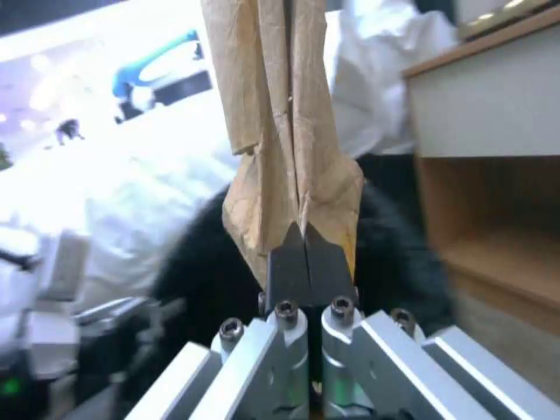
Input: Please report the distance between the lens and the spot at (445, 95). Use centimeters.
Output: 57.6 cm
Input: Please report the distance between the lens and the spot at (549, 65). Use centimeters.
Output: 41.3 cm
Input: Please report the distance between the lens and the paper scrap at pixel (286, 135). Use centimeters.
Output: 14.0 cm
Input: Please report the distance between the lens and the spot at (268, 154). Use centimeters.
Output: 14.9 cm
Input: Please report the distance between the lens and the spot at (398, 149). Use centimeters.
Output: 72.1 cm
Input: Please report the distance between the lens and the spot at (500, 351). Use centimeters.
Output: 55.1 cm
